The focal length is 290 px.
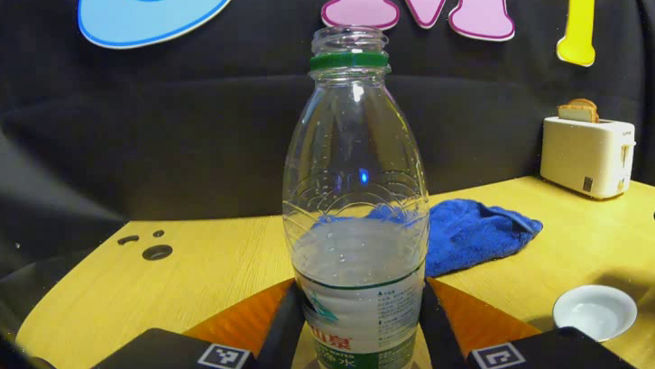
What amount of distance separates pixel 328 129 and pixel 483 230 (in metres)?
0.326

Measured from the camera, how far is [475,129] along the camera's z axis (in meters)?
0.484

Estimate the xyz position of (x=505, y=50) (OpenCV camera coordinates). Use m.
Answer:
(0.321, -0.272, 0.404)

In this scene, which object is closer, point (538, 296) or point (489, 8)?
point (538, 296)

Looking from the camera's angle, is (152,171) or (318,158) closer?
(318,158)

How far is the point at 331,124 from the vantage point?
0.310 feet

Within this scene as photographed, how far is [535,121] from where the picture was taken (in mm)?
497

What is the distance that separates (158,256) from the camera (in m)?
0.390

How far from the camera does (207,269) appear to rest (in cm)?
36.6

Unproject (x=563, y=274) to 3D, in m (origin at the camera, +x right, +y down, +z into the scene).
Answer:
(0.274, 0.137, 0.248)

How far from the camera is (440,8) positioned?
0.351m

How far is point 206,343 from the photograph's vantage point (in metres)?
0.078

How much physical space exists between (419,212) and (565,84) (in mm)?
658

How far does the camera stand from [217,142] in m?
0.428

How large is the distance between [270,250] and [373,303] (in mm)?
333

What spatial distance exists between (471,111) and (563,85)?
11.09 inches

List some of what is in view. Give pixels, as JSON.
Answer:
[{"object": "uncapped water bottle", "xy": [358, 218]}]

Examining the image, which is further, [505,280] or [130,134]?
[130,134]
